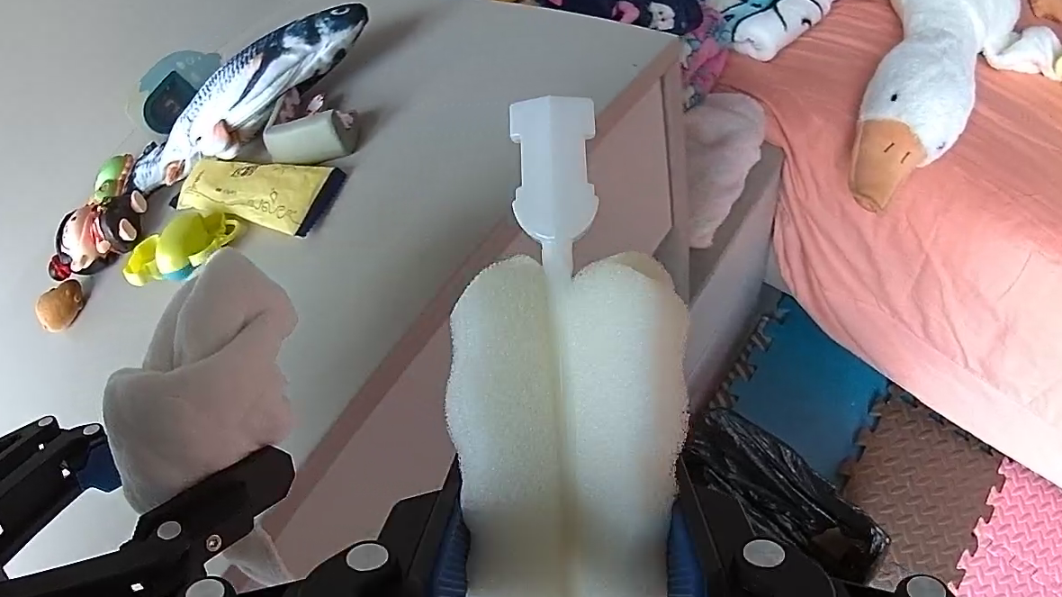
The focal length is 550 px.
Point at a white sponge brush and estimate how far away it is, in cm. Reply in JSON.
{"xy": [567, 408], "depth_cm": 9.6}
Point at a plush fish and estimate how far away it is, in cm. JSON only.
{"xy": [232, 107], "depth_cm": 29.5}
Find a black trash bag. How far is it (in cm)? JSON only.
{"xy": [787, 502], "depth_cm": 70.3}
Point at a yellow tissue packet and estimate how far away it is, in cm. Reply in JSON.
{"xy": [283, 196], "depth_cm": 28.0}
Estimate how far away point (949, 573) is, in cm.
69.1
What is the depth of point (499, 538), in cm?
9.5
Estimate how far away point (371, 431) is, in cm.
23.9
